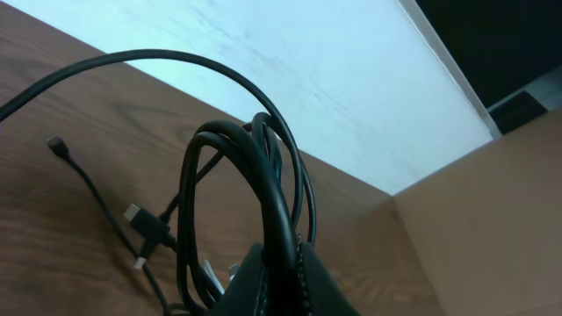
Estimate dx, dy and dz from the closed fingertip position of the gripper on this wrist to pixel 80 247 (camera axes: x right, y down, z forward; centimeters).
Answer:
(-20.0, 5.4, 18.3)

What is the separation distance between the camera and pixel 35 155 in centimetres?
29.5

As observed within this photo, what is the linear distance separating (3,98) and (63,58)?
10.8 centimetres

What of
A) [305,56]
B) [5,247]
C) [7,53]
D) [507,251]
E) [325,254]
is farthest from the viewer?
[507,251]

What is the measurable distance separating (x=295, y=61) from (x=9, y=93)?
40.4 centimetres

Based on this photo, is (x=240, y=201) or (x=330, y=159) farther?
(x=330, y=159)

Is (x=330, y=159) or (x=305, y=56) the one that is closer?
(x=305, y=56)

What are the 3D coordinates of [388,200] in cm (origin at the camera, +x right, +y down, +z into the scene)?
(36.2, 14.5, 97.9)

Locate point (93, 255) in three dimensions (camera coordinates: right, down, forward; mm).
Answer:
(-190, 98, 283)

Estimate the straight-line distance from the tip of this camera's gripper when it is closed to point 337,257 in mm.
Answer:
527

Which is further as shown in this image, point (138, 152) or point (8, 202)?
point (138, 152)

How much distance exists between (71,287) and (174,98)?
32.8cm

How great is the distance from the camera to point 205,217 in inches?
15.99

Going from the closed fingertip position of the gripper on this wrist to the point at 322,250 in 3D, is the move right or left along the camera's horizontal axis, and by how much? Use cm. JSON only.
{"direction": "right", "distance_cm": 7.8}

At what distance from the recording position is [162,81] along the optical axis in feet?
1.652

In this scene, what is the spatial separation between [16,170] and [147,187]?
0.421 ft

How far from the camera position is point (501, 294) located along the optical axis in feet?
2.323

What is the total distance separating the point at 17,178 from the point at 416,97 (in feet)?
2.324

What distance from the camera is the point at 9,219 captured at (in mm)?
252

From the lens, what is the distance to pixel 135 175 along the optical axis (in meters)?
0.365

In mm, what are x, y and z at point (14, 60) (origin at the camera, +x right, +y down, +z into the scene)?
(-320, -117, 336)

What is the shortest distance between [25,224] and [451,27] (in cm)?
73.7

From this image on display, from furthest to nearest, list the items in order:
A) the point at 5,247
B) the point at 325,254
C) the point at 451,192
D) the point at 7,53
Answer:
the point at 451,192, the point at 325,254, the point at 7,53, the point at 5,247

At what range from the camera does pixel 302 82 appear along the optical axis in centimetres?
56.5

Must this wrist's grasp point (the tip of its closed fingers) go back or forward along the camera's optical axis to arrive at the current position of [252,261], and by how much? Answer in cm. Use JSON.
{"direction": "back", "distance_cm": 1.7}

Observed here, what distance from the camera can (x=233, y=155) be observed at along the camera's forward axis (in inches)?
3.58

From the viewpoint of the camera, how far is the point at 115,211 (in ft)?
1.052
